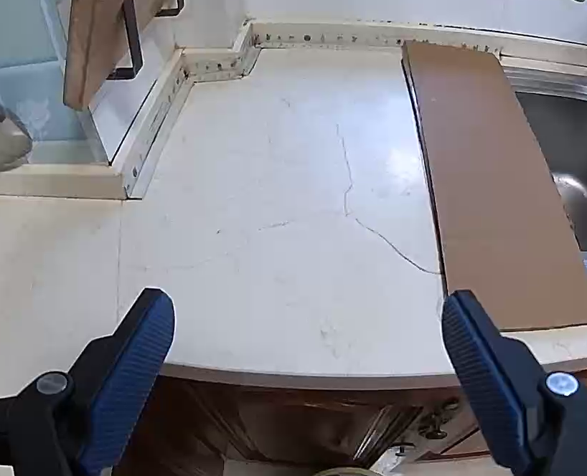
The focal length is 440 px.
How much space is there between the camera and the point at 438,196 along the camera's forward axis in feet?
1.966

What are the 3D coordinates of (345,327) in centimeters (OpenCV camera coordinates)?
(5.8, 10.3, 49.5)

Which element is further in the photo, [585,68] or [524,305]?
[585,68]

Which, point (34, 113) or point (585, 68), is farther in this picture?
point (585, 68)

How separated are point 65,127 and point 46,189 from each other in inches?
5.37

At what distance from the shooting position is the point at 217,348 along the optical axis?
48.2cm

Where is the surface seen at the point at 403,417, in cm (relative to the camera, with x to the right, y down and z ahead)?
(15.1, 25.7, 57.8)

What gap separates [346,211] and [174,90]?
1.217 ft

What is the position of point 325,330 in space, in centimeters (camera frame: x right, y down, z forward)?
(3.5, 10.5, 49.3)

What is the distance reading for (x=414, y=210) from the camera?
0.596 meters

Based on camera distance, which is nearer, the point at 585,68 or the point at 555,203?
the point at 555,203

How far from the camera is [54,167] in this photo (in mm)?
578

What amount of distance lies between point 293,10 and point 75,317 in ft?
2.246

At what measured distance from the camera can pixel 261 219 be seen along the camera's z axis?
59.6 cm

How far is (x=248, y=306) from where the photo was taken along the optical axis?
51.5cm

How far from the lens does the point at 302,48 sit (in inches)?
33.73

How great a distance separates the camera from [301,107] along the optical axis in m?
0.740

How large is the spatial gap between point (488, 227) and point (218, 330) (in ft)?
1.226

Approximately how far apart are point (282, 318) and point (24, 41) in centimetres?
45.1

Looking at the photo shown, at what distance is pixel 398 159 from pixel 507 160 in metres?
0.180

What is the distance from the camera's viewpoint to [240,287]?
53.2 centimetres
